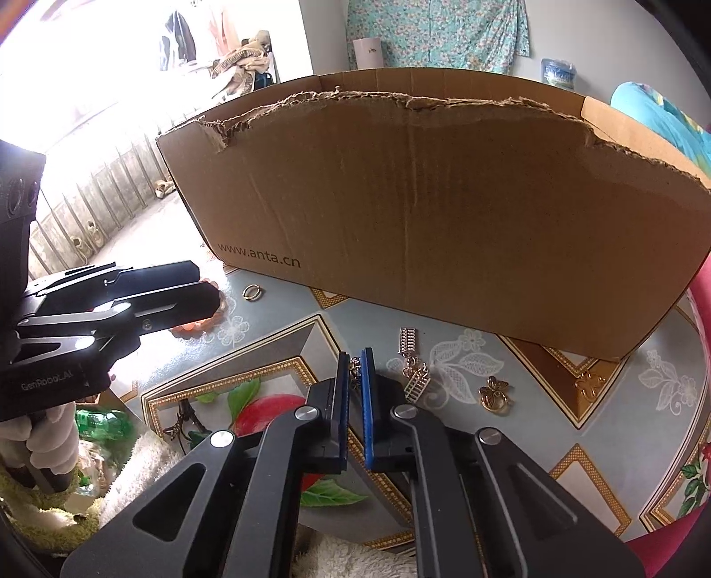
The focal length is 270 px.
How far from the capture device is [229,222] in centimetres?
16.7

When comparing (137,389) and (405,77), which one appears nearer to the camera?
(137,389)

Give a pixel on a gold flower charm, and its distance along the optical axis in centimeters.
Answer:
(494, 394), 11.6 centimeters

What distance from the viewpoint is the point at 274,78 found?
5.323 feet

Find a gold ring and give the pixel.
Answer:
(252,292)

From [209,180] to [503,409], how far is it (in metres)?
0.20

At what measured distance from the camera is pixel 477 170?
0.09 metres

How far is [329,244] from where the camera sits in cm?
14.8

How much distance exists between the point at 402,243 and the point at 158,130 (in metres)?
2.72

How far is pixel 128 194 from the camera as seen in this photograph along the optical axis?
1.64m

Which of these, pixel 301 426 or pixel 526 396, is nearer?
pixel 301 426

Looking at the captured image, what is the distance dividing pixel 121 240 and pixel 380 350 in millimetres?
2247

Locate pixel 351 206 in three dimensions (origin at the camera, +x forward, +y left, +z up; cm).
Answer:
(12.2, 0.1, 4.1)

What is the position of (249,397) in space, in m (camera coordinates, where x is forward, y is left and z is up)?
(0.127, 0.053, -0.053)

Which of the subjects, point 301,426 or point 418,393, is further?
point 418,393

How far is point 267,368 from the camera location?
139 millimetres

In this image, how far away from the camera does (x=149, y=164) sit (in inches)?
67.29

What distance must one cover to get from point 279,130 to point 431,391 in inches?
5.48

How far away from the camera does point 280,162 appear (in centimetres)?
11.4
